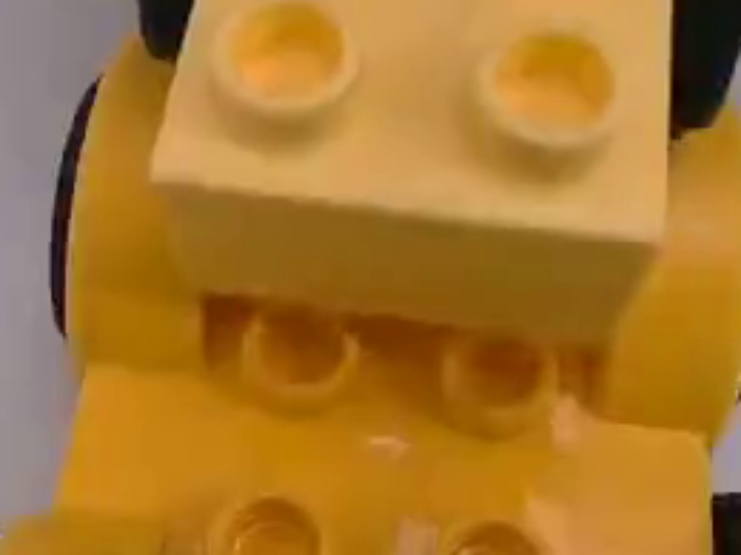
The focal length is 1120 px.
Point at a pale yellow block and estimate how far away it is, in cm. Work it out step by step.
Position in the image: (408, 35)
Endpoints: (186, 32), (668, 75)
Size in pixels = √((668 − 186)² + (75 − 32)²) = 484 px
True size ≈ 3.3 cm
Distance from the camera = focal length × true size / size in pixels = 1120 × 3.3 / 484 = 7.6 cm
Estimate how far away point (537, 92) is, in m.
0.074
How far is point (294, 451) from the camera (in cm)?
8.5
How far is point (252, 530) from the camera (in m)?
0.081
